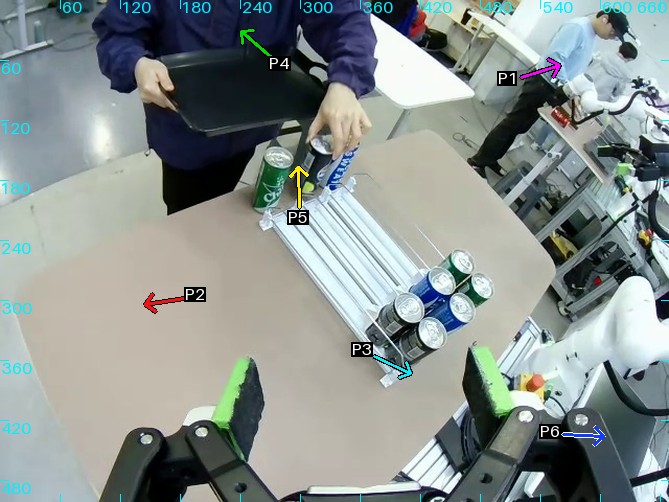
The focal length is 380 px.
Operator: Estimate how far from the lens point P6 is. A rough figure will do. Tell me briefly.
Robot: It's about 7 centimeters away.
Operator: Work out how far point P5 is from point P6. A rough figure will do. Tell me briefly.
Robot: It comes to 71 centimeters.
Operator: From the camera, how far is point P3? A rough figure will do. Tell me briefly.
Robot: It's 65 centimeters away.
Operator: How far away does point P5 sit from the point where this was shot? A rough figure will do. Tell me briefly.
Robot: Roughly 73 centimeters from the viewpoint.
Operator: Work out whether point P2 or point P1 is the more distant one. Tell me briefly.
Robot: That would be point P1.
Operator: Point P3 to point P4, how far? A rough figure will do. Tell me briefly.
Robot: The distance is about 75 centimeters.
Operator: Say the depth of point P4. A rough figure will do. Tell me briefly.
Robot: The camera is 68 centimeters from point P4.
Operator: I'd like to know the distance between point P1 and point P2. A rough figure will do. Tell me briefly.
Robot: They're about 227 centimeters apart.
